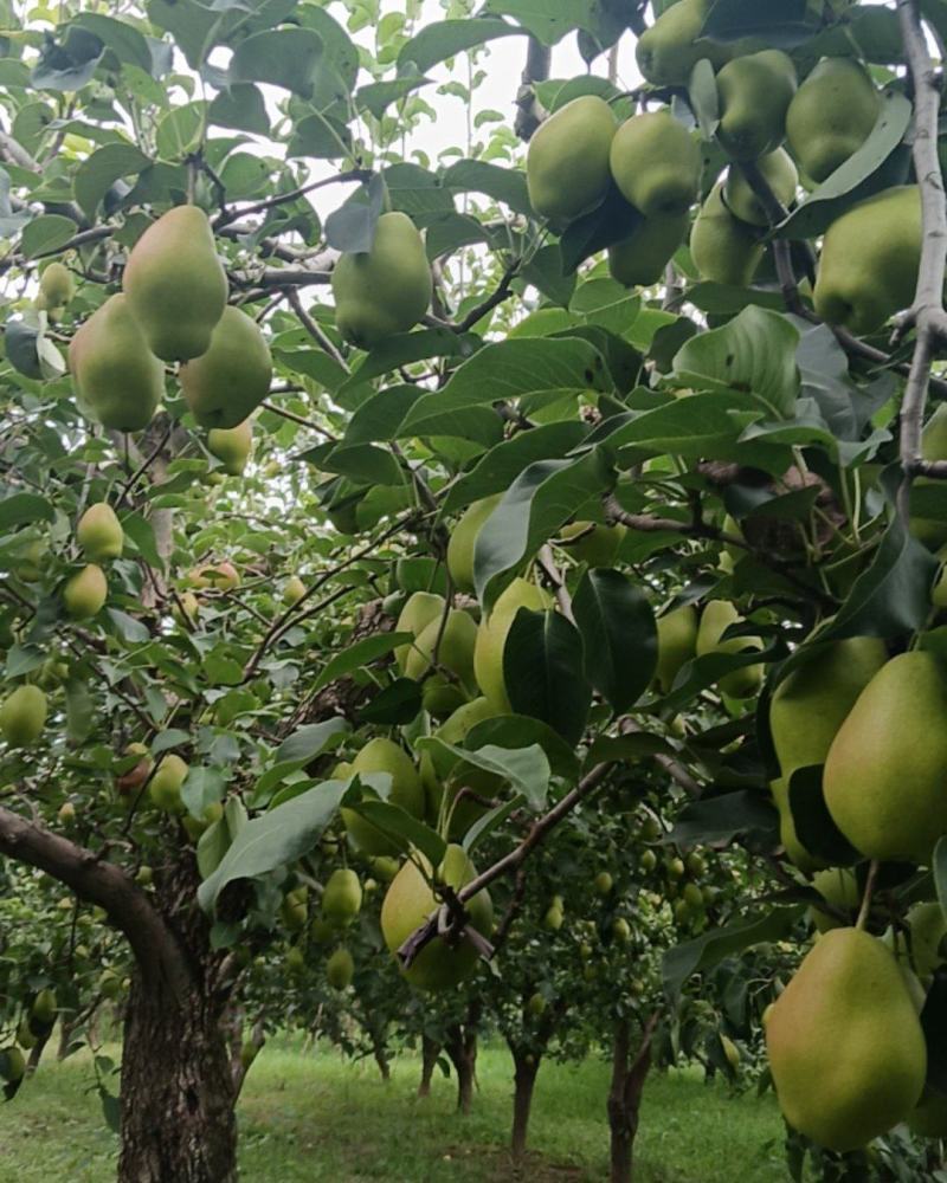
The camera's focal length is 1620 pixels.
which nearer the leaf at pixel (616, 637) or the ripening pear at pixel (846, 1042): The ripening pear.
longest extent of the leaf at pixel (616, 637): 7.8 cm.
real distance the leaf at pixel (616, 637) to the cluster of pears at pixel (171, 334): 32.9 cm.
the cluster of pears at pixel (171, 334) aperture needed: 11.8 cm.
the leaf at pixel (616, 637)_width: 4.1 cm.
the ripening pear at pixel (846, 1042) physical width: 7.6 cm.
